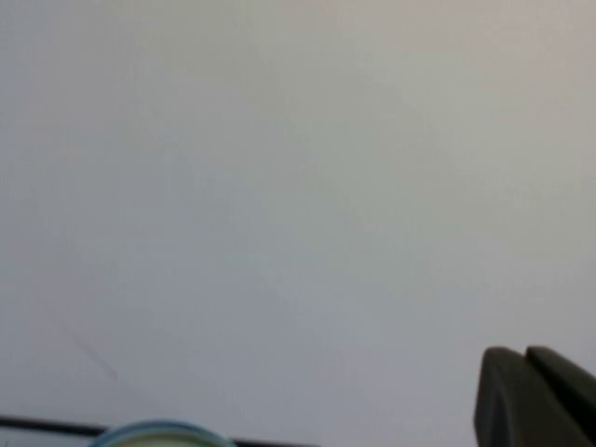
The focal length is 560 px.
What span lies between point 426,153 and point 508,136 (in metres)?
0.084

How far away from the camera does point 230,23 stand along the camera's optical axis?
1.724 feet

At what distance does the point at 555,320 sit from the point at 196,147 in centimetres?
42.1

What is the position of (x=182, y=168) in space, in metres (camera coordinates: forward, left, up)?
(0.545, 0.105, 0.060)

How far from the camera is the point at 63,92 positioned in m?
0.523

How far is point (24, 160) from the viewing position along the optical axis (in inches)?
20.98

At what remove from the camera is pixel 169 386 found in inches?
23.31

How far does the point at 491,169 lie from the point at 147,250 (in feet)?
1.159

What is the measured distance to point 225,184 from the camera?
552 mm

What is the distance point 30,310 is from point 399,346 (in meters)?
0.379

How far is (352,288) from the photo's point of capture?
58.5cm

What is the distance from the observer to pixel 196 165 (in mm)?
546

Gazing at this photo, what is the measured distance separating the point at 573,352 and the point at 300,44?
17.39 inches

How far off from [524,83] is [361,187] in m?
0.188

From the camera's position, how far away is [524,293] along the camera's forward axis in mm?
601

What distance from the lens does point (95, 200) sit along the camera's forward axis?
545 mm

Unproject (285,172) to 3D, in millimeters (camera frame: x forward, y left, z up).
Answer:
(554, 5, 57)

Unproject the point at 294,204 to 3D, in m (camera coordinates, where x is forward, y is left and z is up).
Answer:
(0.561, -0.004, 0.026)
